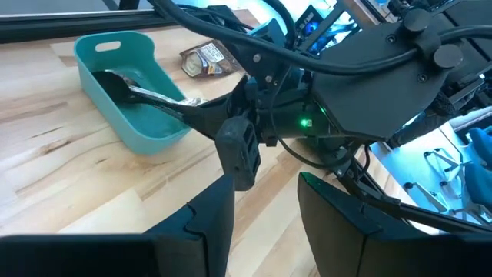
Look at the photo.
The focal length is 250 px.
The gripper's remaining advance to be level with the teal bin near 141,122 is 220 millimeters.
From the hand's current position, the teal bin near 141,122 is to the left.
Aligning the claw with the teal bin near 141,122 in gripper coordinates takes 152 millimeters left and 34 millimeters down.
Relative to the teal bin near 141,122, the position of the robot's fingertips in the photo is lower.
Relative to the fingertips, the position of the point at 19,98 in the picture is higher.
